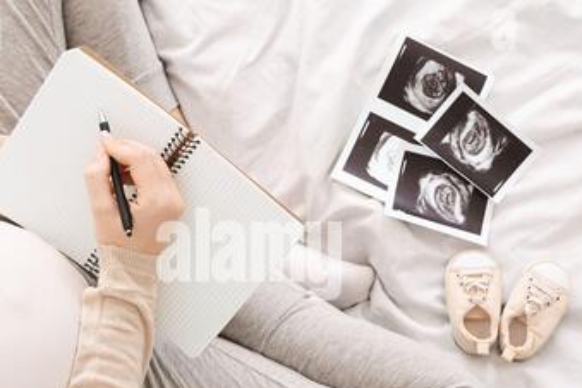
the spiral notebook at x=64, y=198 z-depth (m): 1.35
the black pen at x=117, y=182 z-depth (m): 1.26
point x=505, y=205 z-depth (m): 1.64
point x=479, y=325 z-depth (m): 1.61
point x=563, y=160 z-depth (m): 1.62
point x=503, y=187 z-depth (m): 1.64
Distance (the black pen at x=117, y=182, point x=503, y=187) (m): 0.60
